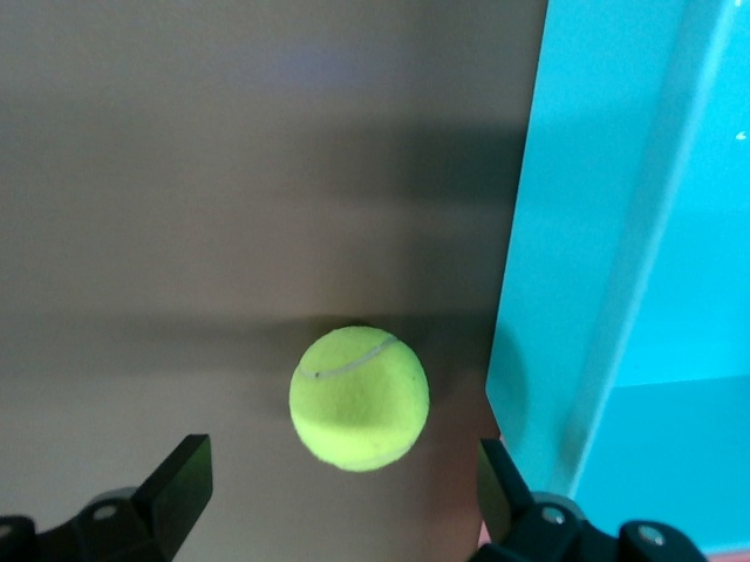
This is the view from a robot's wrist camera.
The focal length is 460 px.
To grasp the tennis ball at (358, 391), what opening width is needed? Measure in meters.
Around 0.064 m across.

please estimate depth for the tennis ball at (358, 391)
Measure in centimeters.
Approximately 19.8 cm.

